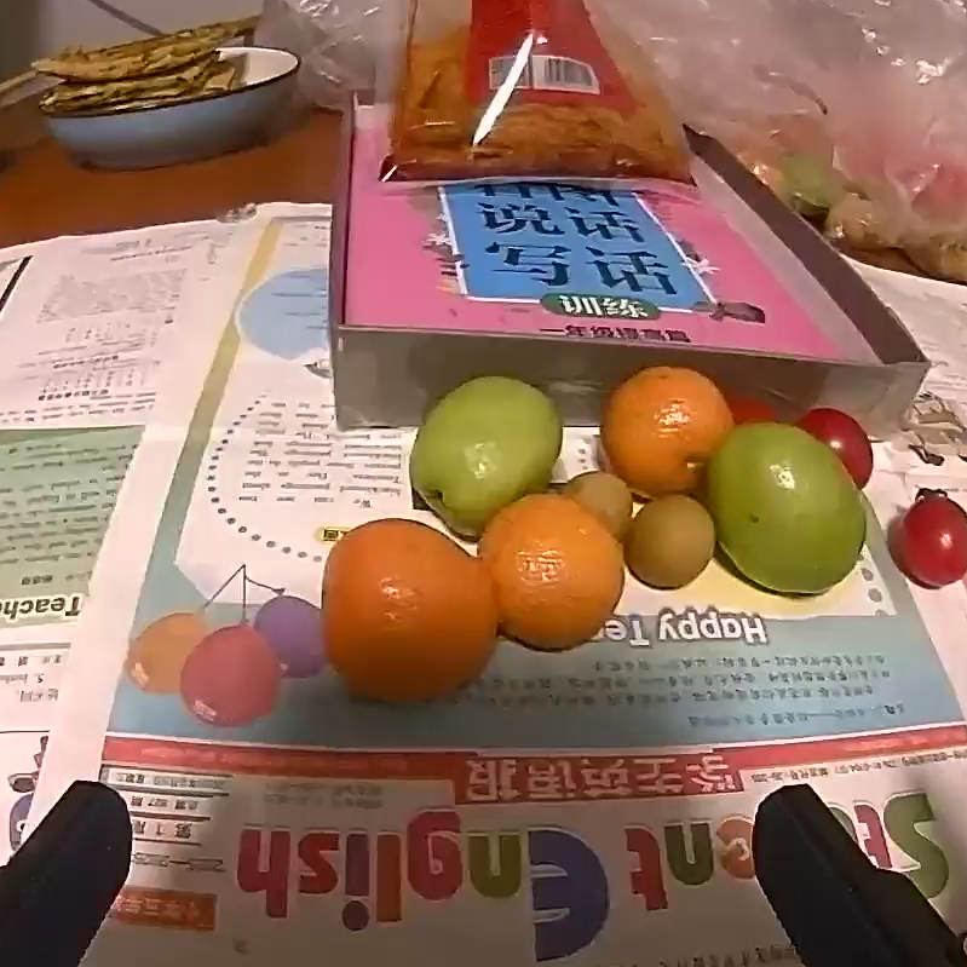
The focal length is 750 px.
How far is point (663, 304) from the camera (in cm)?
29.6
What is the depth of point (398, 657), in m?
0.162
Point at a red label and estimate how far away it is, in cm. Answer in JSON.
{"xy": [528, 11], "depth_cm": 32.2}
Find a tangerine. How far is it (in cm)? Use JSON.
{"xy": [407, 602], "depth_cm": 16.1}
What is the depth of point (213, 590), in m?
0.197
